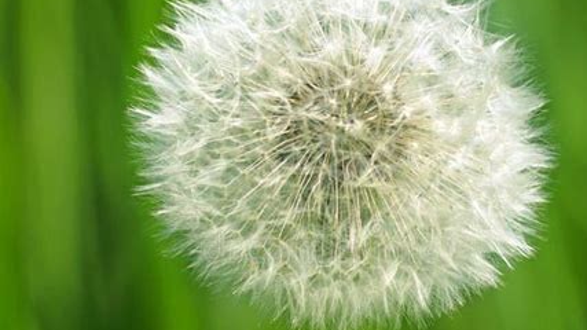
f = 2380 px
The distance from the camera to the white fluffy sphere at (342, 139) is 25.8cm.
